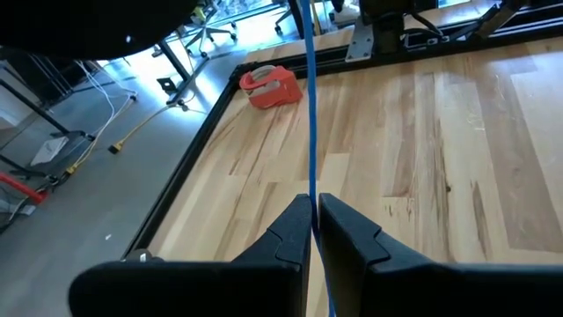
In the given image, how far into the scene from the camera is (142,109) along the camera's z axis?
118.30 inches

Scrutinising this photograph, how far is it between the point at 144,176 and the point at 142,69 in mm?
2330

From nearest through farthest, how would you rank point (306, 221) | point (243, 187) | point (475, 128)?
point (306, 221) < point (475, 128) < point (243, 187)

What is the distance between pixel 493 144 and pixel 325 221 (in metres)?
0.37

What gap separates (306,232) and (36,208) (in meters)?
3.29

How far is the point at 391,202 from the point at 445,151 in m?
0.10

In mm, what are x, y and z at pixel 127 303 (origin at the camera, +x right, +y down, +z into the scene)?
(-20, 18, 36)

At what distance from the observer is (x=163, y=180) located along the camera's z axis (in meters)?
2.03

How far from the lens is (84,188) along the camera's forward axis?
2.39 meters

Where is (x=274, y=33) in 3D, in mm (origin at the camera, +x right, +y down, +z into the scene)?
(-95, -1335, 2953)

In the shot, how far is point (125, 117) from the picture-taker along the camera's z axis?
3.07 metres

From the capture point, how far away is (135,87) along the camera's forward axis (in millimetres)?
3545

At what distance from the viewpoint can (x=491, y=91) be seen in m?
0.41

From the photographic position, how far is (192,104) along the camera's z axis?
2645mm

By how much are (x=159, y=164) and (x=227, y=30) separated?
1844 millimetres

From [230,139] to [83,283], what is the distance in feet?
1.81

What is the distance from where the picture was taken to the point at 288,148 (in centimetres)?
49.5

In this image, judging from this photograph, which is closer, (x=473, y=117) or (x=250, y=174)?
(x=473, y=117)

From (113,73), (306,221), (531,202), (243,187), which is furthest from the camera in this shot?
(113,73)

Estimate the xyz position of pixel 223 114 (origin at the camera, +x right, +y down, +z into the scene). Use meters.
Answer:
(-0.140, -0.107, 0.655)

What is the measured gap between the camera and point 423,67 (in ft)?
1.65

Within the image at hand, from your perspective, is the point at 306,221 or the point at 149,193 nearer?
the point at 306,221

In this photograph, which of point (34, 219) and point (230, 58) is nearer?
point (34, 219)
